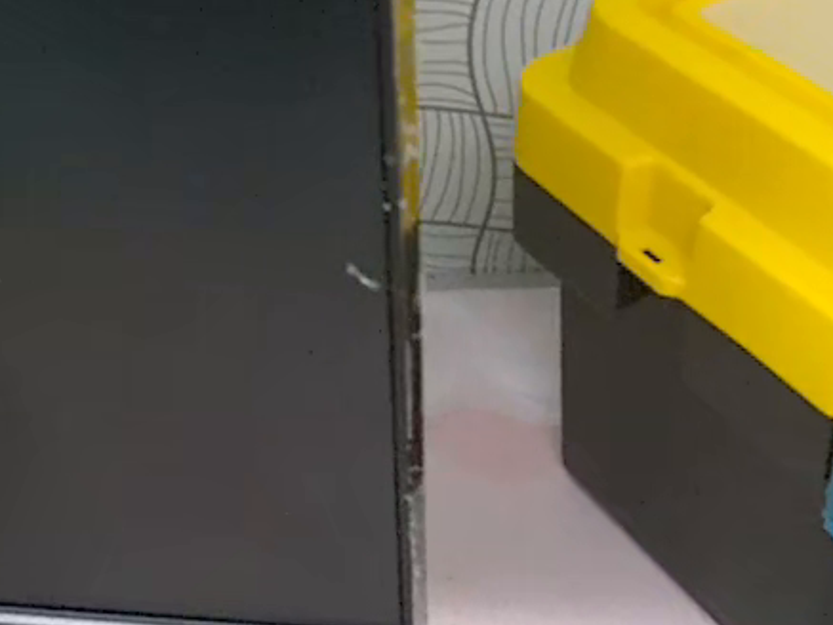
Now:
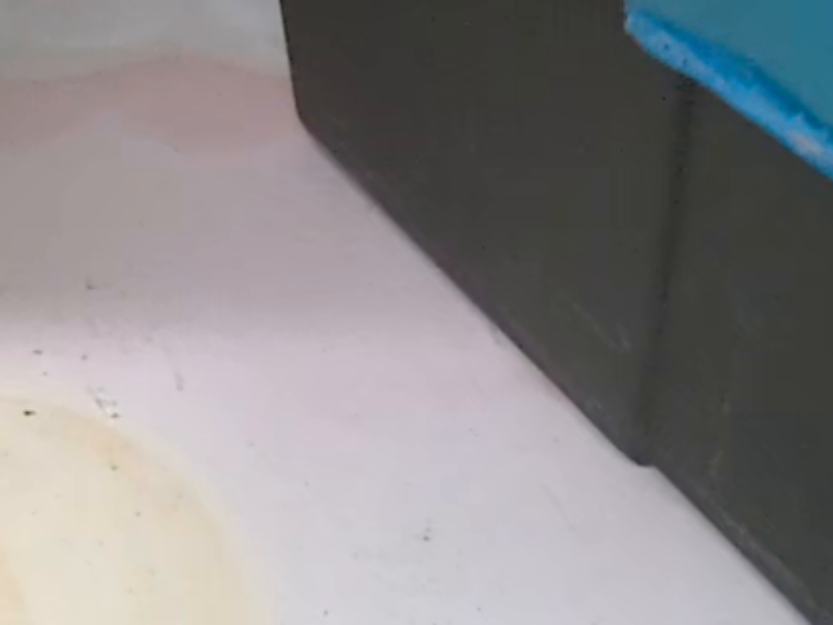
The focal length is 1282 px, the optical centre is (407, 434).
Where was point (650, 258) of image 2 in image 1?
[819, 606]
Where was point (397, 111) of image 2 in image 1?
[650, 488]
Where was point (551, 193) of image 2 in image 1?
[758, 559]
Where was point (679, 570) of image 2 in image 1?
out of view
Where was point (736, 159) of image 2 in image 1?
out of view
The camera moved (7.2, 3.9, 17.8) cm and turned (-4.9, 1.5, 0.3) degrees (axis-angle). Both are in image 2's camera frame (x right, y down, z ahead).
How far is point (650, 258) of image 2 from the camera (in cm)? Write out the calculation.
In image 1: (819, 606)
Lens distortion: small, but non-square pixels can throw off triangulation
Estimated depth ~ 19.7 cm
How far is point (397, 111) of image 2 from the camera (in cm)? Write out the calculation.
In image 1: (650, 488)
Lens distortion: small, but non-square pixels can throw off triangulation
Estimated depth ~ 25.2 cm
